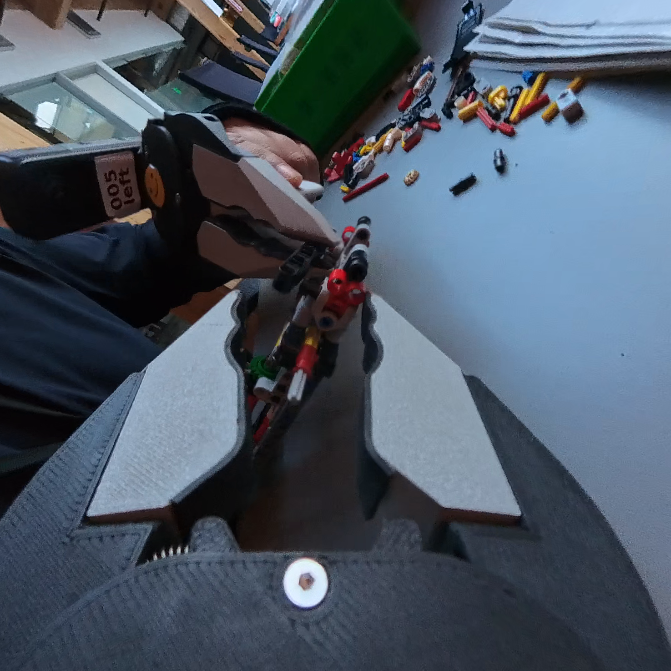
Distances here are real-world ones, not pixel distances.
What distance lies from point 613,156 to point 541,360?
3.92 inches

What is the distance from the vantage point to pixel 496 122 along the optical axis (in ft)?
0.798

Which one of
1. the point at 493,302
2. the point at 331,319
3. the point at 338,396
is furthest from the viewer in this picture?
the point at 338,396

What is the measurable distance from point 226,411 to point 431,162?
0.901 ft

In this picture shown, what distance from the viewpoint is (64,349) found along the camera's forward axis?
0.962 ft

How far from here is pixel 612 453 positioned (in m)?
0.120

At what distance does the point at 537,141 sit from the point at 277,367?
0.188 m

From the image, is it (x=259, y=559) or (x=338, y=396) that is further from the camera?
(x=338, y=396)

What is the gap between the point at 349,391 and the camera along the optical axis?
0.229m

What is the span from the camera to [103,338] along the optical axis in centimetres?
32.3

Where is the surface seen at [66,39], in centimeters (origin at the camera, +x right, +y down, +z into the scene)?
(-315.4, -345.9, 398.5)

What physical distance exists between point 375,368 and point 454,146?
9.44 inches

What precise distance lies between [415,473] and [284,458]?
0.629ft

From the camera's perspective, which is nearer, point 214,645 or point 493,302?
point 214,645

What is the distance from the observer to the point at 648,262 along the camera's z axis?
0.139 m

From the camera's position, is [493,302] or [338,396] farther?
[338,396]

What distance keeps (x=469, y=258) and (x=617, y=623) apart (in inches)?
6.95

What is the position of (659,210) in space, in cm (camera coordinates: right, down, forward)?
(11.8, -4.6, 14.5)

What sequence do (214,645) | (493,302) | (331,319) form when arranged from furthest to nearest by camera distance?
(493,302)
(331,319)
(214,645)

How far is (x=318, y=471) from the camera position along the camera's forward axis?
0.705 feet

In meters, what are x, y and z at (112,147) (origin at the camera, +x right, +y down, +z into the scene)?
(-0.138, -0.115, 0.213)

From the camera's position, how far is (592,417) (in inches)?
5.06

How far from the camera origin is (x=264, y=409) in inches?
8.77
